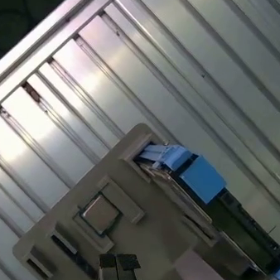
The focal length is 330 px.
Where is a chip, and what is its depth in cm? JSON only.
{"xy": [99, 211], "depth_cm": 35.9}
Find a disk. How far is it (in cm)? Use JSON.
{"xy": [196, 176], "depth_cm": 21.8}
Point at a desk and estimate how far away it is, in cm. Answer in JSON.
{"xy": [204, 47], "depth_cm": 38.0}
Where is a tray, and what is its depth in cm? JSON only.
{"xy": [156, 230], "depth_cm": 36.9}
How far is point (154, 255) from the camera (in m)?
0.37
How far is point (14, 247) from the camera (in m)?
0.37
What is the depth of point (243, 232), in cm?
22.3
